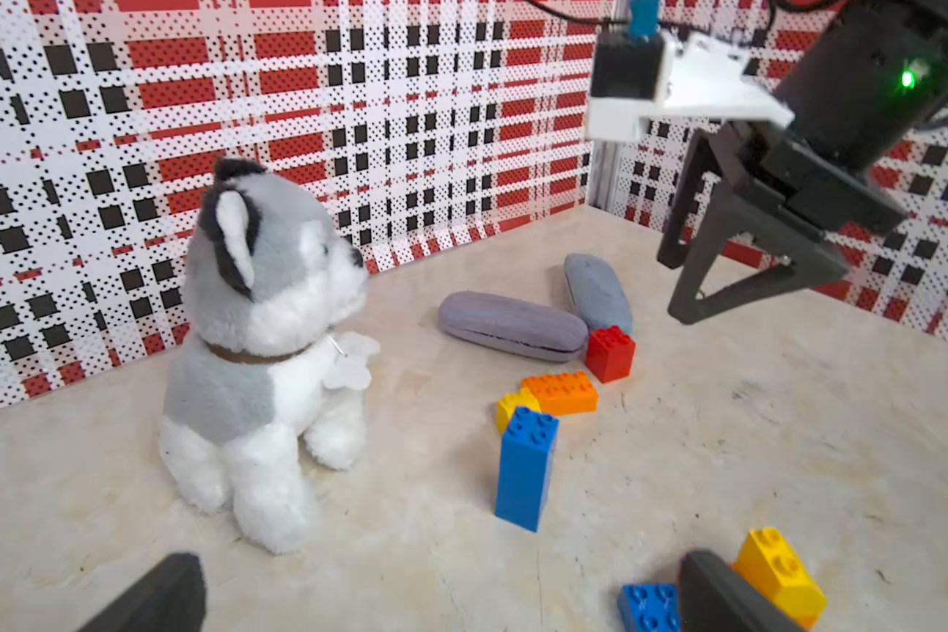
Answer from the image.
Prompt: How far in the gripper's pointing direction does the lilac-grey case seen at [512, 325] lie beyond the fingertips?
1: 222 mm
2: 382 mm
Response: 2

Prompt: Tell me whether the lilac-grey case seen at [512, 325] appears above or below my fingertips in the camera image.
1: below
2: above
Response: 2

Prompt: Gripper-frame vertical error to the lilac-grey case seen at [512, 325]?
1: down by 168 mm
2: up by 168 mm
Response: 1

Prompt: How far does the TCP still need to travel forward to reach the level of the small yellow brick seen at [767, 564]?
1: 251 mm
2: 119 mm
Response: 2

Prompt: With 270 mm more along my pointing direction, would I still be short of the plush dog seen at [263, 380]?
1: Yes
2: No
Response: 2

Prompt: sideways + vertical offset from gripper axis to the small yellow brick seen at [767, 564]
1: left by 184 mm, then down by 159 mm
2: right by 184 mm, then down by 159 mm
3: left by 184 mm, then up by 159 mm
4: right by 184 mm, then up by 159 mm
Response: 2

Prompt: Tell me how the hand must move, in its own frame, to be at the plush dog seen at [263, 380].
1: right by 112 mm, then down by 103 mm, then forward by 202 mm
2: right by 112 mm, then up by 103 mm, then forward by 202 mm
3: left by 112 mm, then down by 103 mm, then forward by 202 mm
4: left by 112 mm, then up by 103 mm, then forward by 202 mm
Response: 3

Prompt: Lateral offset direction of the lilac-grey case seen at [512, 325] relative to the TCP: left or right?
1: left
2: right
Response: 2

